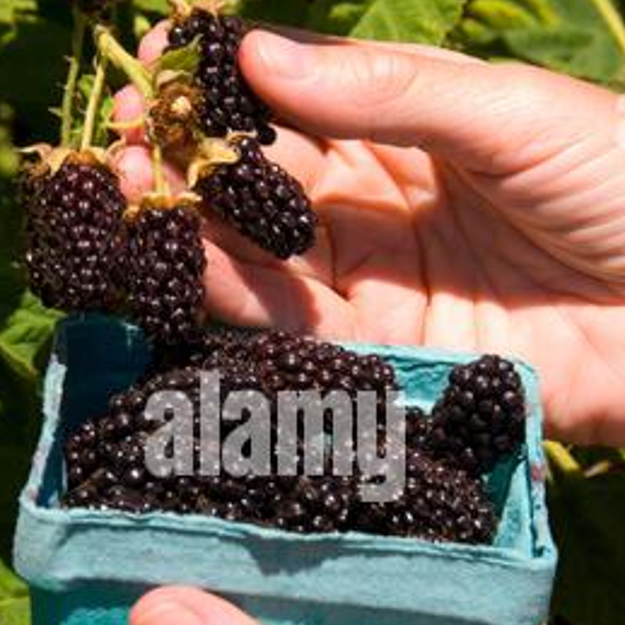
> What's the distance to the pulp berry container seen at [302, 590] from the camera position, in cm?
Somewhere near 50.5 centimetres.
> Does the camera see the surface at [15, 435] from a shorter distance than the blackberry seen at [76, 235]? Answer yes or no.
No
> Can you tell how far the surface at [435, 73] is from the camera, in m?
The surface at [435, 73] sits about 0.597 metres away.
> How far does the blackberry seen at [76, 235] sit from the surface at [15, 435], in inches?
approx 6.1 inches
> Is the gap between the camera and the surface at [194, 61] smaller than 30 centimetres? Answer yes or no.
No
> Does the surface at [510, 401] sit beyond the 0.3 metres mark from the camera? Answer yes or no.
Yes
